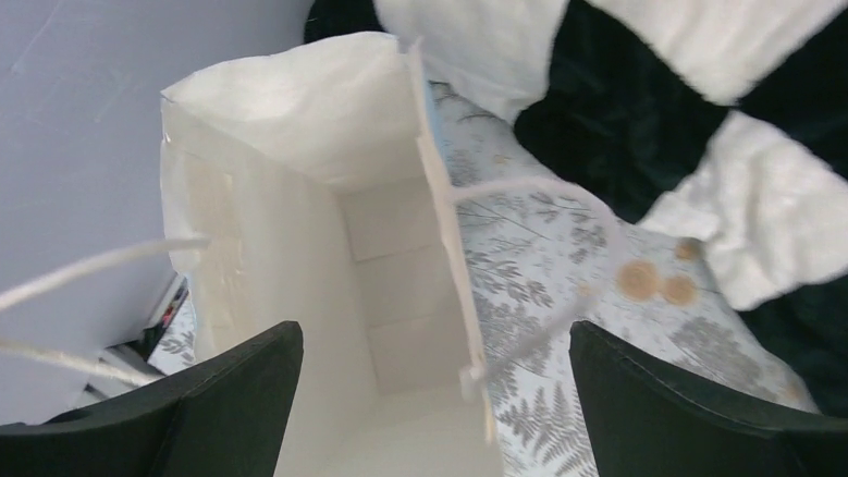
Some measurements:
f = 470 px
how much further does the gripper need to advance to be level with the bag near <297, 179>
Answer: 8.0 inches
On which side, left or right, of the fingers is the bag near <297, 179>?
Answer: left
